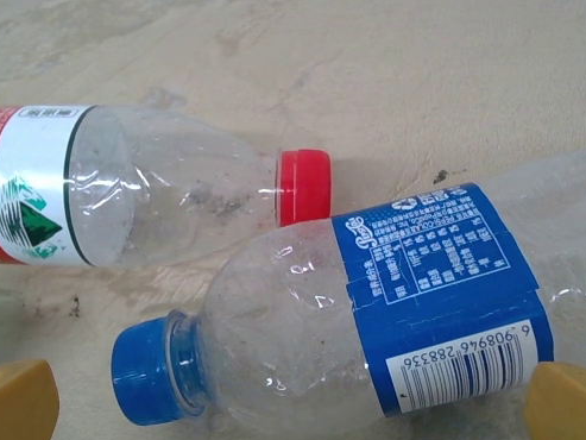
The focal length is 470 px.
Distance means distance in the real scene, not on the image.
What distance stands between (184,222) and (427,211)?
9.2cm

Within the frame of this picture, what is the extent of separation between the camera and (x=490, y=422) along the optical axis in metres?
0.141

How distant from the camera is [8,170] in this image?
0.496 feet

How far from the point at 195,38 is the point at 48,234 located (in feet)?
0.651

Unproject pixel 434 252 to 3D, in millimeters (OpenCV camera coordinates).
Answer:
(35, 8, 116)

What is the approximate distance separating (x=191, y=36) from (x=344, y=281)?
9.82 inches

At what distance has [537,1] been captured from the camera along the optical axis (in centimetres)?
27.2

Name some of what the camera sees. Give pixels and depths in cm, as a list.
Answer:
- blue-labelled bottle (384, 313): 11.2 cm

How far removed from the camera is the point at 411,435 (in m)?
0.142

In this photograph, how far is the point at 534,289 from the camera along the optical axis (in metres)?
0.106

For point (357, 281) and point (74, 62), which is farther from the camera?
point (74, 62)

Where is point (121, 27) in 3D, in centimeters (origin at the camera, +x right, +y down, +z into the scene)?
(-12.5, -14.0, 33.6)

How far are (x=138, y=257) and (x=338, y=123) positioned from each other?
4.64 inches

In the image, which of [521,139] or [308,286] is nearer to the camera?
[308,286]

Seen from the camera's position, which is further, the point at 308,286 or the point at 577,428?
the point at 308,286

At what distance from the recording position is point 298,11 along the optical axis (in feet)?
1.012

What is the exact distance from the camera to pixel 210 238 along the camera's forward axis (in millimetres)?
184

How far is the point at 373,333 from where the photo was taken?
110 mm
